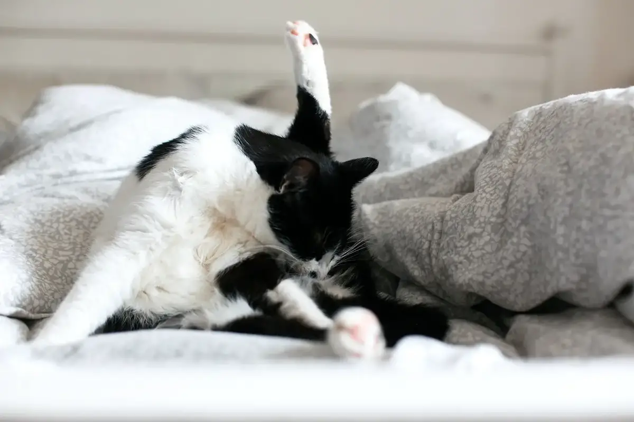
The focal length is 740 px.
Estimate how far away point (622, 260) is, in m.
0.665
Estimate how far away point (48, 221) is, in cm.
95.4
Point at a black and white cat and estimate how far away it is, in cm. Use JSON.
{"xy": [241, 236], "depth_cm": 84.0}
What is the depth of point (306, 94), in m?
0.979
